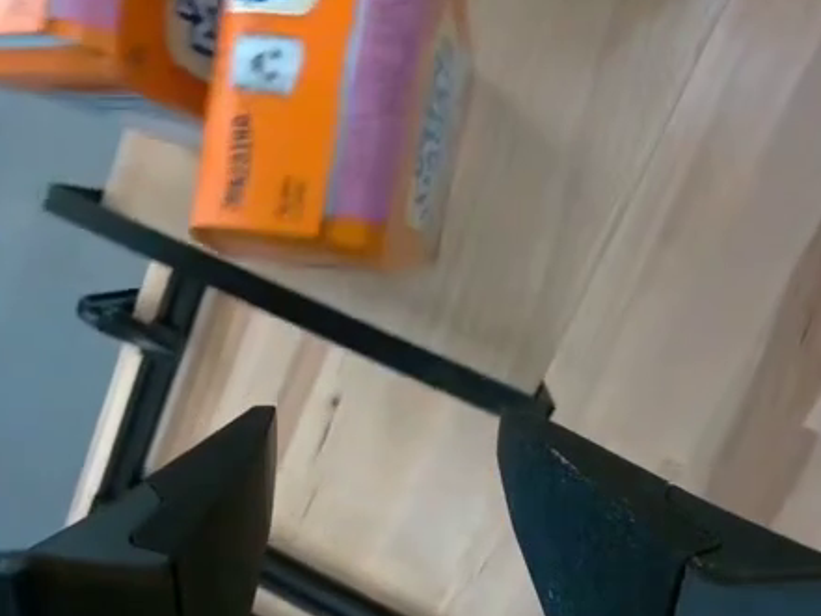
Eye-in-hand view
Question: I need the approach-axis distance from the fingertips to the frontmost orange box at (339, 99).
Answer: The remaining forward travel before the fingers are even with the frontmost orange box at (339, 99) is 2.4 centimeters.

